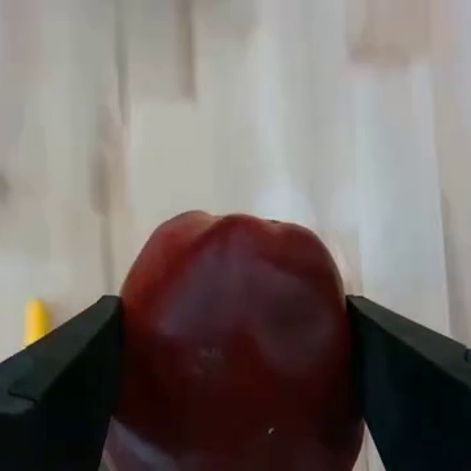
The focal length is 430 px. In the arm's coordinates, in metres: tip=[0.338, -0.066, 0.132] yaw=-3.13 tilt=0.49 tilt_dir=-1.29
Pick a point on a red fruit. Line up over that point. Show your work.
Red fruit: pixel (238, 403)
Where the gripper would land: (233, 313)
Gap right in the picture ~ 0.002 m
Gap up in the picture ~ -0.017 m
Picture right, in the arm's axes = (cos(yaw), sin(yaw)) = (cos(-3.13), sin(-3.13)) = (-1.000, -0.012)
Picture up, in the arm's axes = (-sin(yaw), cos(yaw)) = (0.012, -1.000)
Move = gap right * picture right + gap up * picture up = 0.002 * (-1.000, -0.012) + (-0.017) * (0.012, -1.000) = (-0.002, 0.017) m
Target = tip + move = (0.338, -0.066) + (-0.002, 0.017) = (0.336, -0.049) m
Length of the move = sqrt((-0.002)**2 + 0.017**2) = 0.017 m
Lined up already (within 0.02 m)? 0.017 < 0.02, so yes
